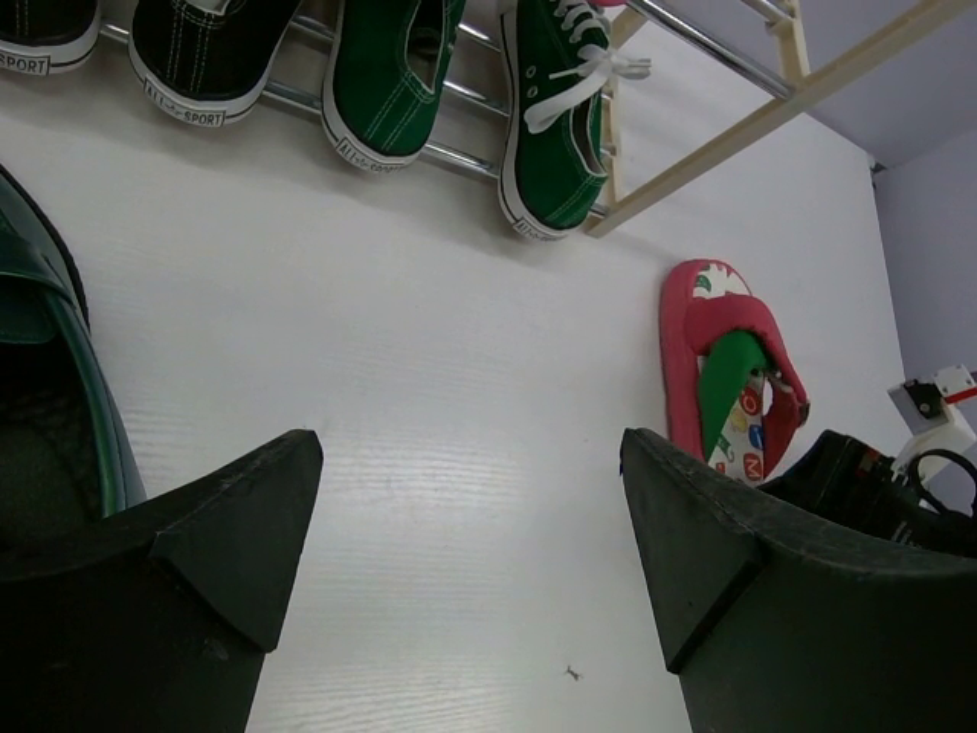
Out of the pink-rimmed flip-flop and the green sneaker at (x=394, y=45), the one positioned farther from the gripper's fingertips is the pink-rimmed flip-flop.
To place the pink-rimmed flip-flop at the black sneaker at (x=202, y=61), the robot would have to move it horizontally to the left in the image.
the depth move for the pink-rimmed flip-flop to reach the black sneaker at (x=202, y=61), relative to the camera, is closer
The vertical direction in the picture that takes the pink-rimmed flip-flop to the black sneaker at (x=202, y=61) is up.
